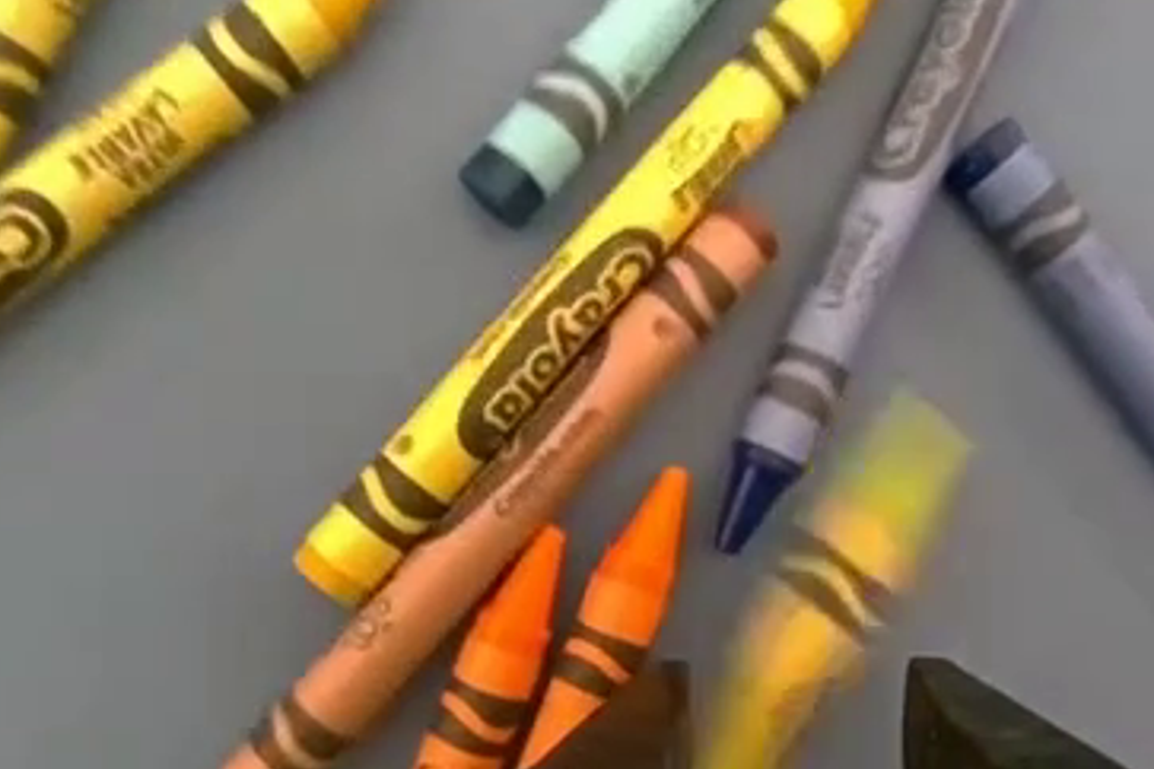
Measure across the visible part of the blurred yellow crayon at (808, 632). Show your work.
True span ≈ 1.5 cm
Endpoints: (755, 599), (863, 666)
Span in pixels = √((863 − 755)² + (666 − 599)²) = 127 px
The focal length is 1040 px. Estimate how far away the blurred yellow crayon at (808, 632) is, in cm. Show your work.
Depth = focal length × true span ÷ span in pixels = 1040 × 1.5 ÷ 127 = 12.3 cm
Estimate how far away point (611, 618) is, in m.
0.107
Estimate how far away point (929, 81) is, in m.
0.111
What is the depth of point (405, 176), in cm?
10.5
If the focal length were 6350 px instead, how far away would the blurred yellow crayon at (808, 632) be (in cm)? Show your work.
Depth = focal length × true span ÷ span in pixels = 6350 × 1.5 ÷ 127 = 75.0 cm
